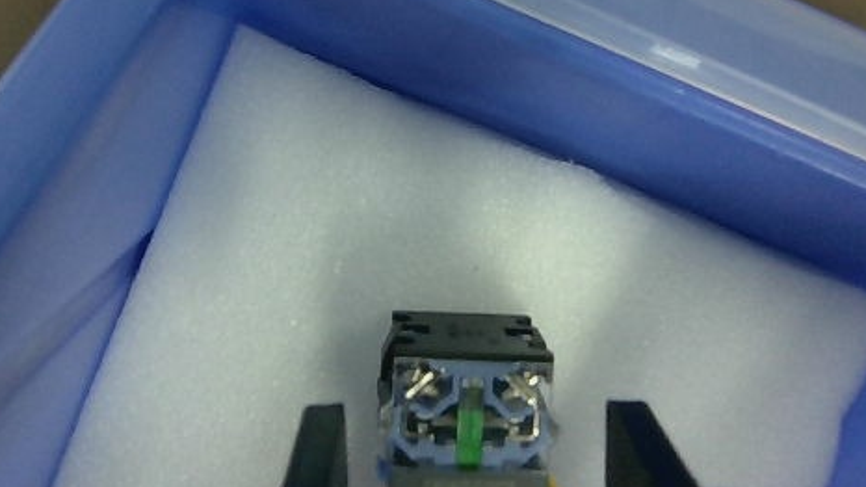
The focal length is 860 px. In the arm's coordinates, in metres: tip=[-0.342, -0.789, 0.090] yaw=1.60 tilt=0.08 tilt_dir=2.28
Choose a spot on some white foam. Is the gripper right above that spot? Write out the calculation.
White foam: pixel (277, 253)
Where the gripper would land: (471, 440)
Gap right in the image ≈ -0.039 m
Gap up in the image ≈ 0.030 m
Image right, in the arm's axes = (cos(yaw), sin(yaw)) = (cos(1.60), sin(1.60)) = (-0.029, 1.000)
Image up, in the arm's axes = (-sin(yaw), cos(yaw)) = (-1.000, -0.029)
Move = gap right · image right + gap up · image up = -0.039 · (-0.029, 1.000) + 0.030 · (-1.000, -0.029) = (-0.029, -0.040) m
Goal = tip + move = (-0.342, -0.789) + (-0.029, -0.040) = (-0.371, -0.829) m
Distance to move = √((-0.029)² + (-0.040)²) = 0.049 m
Lined up (within 0.02 m)? 0.049 ≥ 0.02, so no
